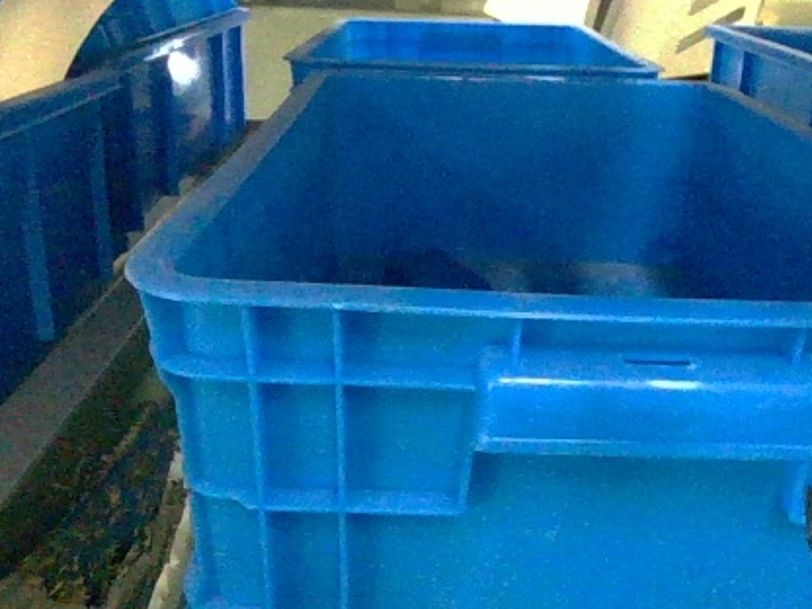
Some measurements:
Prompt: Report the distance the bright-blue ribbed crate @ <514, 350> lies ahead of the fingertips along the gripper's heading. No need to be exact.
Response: 0.11 metres

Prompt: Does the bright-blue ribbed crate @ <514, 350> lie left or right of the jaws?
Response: right

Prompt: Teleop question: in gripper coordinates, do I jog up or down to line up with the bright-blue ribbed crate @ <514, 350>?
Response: down

